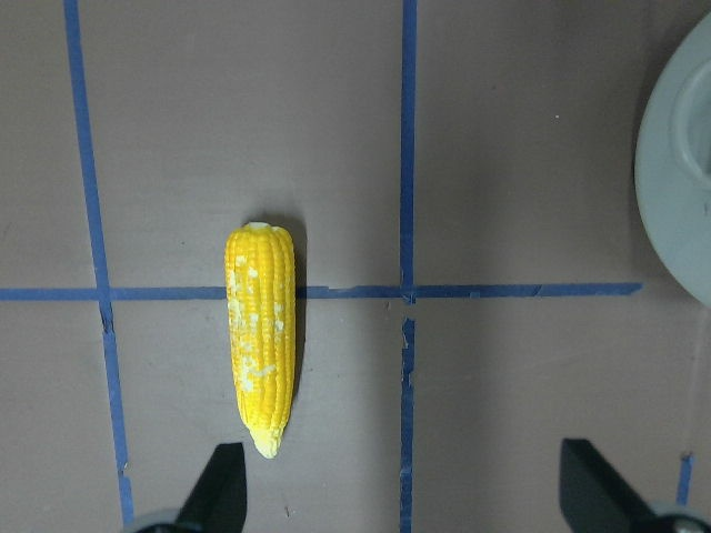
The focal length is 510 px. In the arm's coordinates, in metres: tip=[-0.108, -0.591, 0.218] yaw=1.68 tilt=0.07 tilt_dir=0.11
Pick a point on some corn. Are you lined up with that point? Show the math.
Corn: pixel (258, 249)
Going straight down, the gripper lands at: (375, 296)
Gap right in the image ≈ -0.076 m
Gap up in the image ≈ 0.041 m
Image right, in the arm's axes = (cos(yaw), sin(yaw)) = (cos(1.68), sin(1.68)) = (-0.109, 0.994)
Image up, in the arm's axes = (-sin(yaw), cos(yaw)) = (-0.994, -0.109)
Move = gap right × image right + gap up × image up = -0.076 × (-0.109, 0.994) + 0.041 × (-0.994, -0.109) = (-0.032, -0.080) m
New position = tip + move = (-0.108, -0.591) + (-0.032, -0.080) = (-0.140, -0.671) m
Length of the move = √((-0.032)² + (-0.080)²) = 0.086 m
Lined up (within 0.02 m)? 0.086 ≥ 0.02, so no
